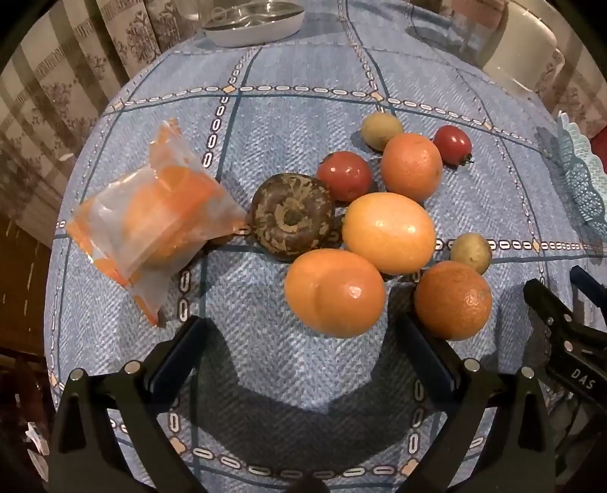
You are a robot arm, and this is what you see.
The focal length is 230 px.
Judging by eye, the surface at (311, 323) is 0.084 m from the camera.
The surface at (214, 343) sits 0.103 m from the camera.
The distance of the surface at (362, 211) from the surface at (311, 323) is about 0.049 m.
